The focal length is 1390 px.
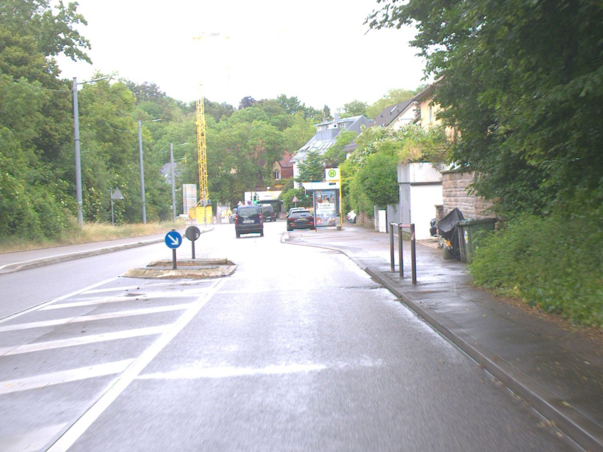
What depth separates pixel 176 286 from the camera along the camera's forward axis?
2679 centimetres

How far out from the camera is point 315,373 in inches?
507

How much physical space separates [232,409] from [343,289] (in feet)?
51.5

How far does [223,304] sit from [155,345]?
6726 mm

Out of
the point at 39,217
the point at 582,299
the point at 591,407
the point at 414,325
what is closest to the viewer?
the point at 591,407

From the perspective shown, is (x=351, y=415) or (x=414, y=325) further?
(x=414, y=325)

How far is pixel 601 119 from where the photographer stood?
55.5ft

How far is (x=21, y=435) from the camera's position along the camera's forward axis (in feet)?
30.5

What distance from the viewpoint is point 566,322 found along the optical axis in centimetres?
1587

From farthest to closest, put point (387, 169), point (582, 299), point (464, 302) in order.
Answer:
1. point (387, 169)
2. point (464, 302)
3. point (582, 299)

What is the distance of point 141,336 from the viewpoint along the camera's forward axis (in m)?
16.5

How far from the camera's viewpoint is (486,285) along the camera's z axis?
22.9 meters

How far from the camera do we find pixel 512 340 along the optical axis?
47.7ft

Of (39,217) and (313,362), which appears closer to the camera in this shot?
(313,362)

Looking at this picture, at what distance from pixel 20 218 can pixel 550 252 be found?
1618 inches

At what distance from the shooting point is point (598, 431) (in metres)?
8.91

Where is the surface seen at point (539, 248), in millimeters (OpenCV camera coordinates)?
(3453, 328, 20184)

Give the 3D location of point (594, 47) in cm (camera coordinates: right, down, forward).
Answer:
(340, -206, 1606)

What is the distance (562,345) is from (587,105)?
436 cm

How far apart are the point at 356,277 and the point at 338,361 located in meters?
15.9

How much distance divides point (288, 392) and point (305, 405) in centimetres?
82

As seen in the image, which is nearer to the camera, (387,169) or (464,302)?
(464,302)

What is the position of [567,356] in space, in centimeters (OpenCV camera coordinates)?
(248, 121, 1294)
